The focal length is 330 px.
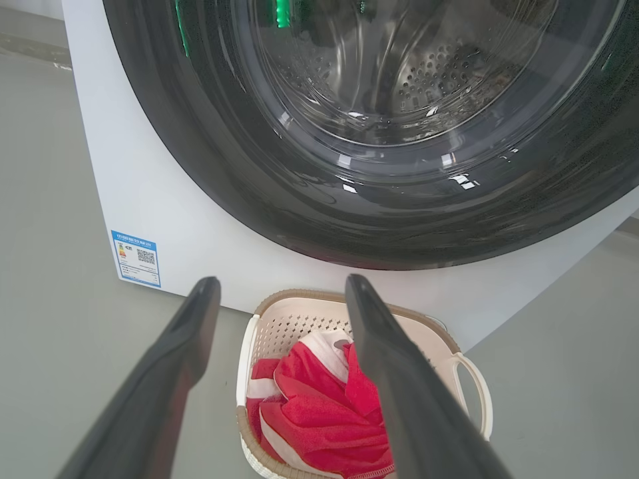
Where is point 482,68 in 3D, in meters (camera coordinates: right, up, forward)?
(0.149, 0.158, 0.308)

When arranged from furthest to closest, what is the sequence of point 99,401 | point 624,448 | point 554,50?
point 624,448, point 99,401, point 554,50

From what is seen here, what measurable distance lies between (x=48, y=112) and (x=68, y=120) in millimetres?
73

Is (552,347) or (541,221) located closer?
(541,221)

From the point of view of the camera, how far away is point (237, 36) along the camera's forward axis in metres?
0.286

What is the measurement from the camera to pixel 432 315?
0.506 meters

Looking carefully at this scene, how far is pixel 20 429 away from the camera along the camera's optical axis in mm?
362

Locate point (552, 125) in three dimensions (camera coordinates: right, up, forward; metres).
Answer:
(0.204, 0.101, 0.301)

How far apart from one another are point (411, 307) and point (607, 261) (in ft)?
3.095

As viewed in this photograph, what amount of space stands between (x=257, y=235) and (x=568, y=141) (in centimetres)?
33.4

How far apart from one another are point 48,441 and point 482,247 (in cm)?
56.5

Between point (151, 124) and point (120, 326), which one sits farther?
point (120, 326)

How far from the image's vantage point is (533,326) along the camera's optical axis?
2.535 feet

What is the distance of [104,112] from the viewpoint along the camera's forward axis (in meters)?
0.326

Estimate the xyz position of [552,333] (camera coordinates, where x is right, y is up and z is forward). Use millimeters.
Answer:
(515, -209, 773)

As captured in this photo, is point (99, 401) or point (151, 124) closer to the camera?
point (151, 124)

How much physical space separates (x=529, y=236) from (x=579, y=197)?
53mm

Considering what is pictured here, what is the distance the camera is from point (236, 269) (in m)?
0.480

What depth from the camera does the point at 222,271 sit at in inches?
19.18

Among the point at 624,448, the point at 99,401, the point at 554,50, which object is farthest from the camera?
the point at 624,448

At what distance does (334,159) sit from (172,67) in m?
0.183

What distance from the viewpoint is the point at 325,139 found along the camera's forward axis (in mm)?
354

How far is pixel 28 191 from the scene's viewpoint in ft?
2.042
